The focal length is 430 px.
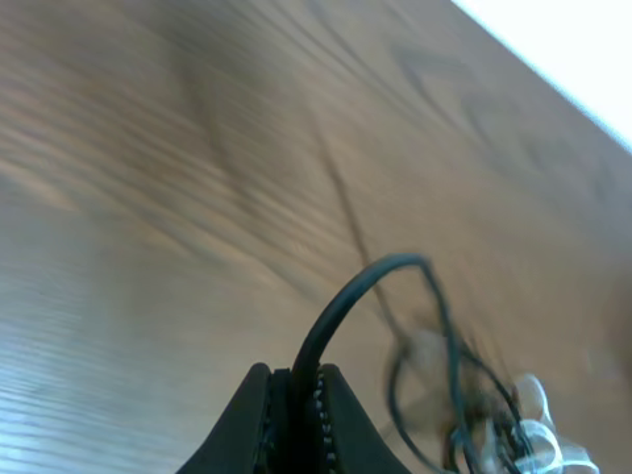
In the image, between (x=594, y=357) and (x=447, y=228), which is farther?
(x=594, y=357)

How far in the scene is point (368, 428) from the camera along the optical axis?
67 mm

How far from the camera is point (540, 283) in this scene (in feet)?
1.632

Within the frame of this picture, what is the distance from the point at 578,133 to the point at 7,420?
656 millimetres

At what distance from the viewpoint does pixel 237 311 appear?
0.317 metres

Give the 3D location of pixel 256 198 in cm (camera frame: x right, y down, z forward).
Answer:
(-4.7, -3.0, 33.3)

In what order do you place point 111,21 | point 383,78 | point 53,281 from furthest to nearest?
point 383,78, point 111,21, point 53,281

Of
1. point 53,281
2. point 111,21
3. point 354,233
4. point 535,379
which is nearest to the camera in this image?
point 53,281

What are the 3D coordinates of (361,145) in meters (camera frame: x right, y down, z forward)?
(0.040, -0.082, 0.388)

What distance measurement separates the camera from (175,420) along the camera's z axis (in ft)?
0.947

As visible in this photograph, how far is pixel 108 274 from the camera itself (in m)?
0.276

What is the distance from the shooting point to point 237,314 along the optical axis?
1.041 ft

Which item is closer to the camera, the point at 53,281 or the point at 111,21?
the point at 53,281

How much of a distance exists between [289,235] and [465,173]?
21.6 centimetres

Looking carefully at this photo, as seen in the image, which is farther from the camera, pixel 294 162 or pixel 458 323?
pixel 458 323

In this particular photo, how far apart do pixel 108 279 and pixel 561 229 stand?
0.500 meters

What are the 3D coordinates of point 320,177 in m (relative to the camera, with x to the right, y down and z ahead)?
(0.003, -0.051, 0.363)

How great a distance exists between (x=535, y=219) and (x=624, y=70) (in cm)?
19.8

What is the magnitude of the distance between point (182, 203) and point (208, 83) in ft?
0.313

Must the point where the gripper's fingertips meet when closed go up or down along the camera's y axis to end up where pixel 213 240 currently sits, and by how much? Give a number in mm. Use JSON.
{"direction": "up", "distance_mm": 31}

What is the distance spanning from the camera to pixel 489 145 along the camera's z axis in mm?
473

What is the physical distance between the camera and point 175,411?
0.289 m

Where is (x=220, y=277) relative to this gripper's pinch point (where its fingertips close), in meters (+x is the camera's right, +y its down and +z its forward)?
(-0.065, -0.004, 0.218)

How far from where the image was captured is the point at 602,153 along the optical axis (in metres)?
0.586

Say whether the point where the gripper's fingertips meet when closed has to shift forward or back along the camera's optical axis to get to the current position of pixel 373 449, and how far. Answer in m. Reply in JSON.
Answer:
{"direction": "back", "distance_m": 0.034}

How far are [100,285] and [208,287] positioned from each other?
0.238 ft

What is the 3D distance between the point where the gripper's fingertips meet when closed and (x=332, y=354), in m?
0.268
